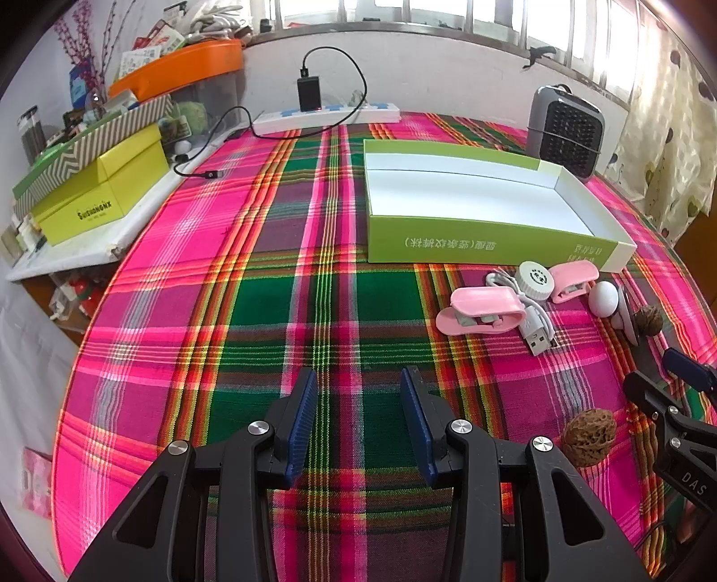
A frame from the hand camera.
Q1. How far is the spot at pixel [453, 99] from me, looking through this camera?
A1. It's 46.8 cm away.

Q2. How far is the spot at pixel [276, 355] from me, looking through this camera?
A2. It's 13.6 cm away.

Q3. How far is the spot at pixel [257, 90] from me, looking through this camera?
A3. It's 46.0 cm away.

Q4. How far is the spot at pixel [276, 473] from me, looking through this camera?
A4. It's 6.4 cm away.

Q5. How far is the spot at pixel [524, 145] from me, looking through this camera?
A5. It's 37.7 cm away.

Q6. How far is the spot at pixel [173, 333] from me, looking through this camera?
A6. It's 14.4 cm away.

